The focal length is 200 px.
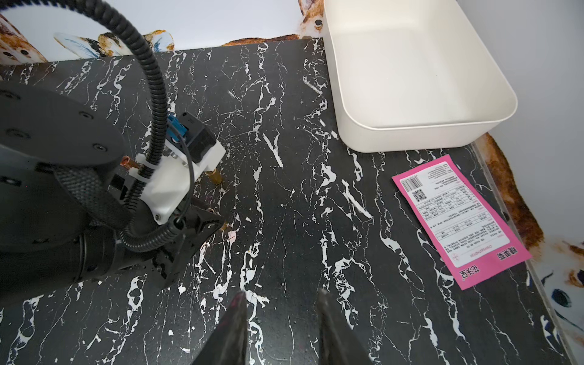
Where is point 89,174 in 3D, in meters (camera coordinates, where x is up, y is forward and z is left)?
(0.004, 0.094, 0.089)

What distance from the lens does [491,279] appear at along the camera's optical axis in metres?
0.28

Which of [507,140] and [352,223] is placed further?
[507,140]

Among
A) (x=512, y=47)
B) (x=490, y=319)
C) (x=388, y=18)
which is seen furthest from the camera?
(x=388, y=18)

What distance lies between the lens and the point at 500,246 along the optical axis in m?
0.29

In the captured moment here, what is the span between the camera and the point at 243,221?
1.102ft

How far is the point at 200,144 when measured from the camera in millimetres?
192

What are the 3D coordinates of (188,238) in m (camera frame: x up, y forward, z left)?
(-0.048, 0.196, 0.090)

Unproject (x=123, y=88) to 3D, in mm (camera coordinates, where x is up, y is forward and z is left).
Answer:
(209, 478, 372)

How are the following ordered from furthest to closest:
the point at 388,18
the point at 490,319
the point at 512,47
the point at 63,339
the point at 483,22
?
the point at 388,18
the point at 483,22
the point at 512,47
the point at 63,339
the point at 490,319

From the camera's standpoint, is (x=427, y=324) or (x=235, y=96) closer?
(x=427, y=324)

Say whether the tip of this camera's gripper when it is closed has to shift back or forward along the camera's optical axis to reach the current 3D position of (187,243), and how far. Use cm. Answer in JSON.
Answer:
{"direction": "forward", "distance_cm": 10.0}

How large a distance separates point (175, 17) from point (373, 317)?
0.69m

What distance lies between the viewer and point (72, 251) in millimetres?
125

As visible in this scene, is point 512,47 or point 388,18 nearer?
point 512,47

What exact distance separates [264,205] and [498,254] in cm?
34.8

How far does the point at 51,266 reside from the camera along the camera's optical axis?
11.9cm

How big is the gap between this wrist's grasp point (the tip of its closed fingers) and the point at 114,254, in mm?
136

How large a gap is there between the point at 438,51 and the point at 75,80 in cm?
84.0

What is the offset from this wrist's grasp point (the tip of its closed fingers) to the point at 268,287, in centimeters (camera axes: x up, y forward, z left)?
(-8.8, 20.0, 2.2)

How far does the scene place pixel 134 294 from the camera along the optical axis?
0.30 metres

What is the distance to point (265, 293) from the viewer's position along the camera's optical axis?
11.51 inches

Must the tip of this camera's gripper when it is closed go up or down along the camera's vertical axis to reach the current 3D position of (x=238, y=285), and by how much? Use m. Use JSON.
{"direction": "down", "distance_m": 0.087}

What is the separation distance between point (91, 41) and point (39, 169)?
68.4 cm

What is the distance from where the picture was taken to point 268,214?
0.34 m

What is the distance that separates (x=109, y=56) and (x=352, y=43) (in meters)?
0.64
